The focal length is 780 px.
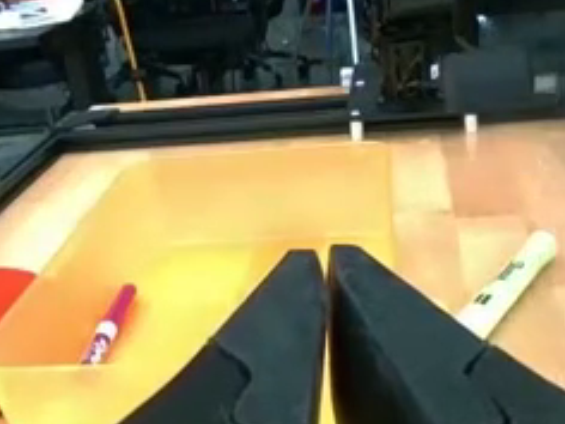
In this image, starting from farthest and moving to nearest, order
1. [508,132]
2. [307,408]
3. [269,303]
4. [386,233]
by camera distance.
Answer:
[508,132] > [386,233] > [269,303] > [307,408]

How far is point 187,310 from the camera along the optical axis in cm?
49.0

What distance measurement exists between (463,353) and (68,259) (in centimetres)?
40.0

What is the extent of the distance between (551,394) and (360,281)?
0.098 ft

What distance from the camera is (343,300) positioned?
9.0 centimetres

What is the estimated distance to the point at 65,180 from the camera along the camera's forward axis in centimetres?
72.6

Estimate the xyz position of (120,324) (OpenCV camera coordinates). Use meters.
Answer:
(-0.096, 0.066, 0.464)

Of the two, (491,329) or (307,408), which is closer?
(307,408)

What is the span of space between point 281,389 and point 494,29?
119.9 centimetres

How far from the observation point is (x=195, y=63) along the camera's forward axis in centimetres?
302.8

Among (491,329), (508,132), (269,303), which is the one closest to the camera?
(269,303)

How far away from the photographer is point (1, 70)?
227.2cm

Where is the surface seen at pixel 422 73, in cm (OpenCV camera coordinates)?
(13.4, -13.4, 73.9)

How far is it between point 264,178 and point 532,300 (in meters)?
0.199

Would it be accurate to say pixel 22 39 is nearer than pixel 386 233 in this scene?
No

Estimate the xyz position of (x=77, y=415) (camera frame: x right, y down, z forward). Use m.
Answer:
(-0.090, 0.089, 0.344)

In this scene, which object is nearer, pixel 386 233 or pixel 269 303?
pixel 269 303

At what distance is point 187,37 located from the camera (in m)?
2.949

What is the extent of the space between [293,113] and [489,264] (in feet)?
1.211

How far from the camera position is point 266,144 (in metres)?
0.766

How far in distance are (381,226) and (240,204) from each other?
0.102m

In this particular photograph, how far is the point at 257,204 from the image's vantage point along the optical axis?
1.836ft

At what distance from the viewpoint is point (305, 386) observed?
0.067m
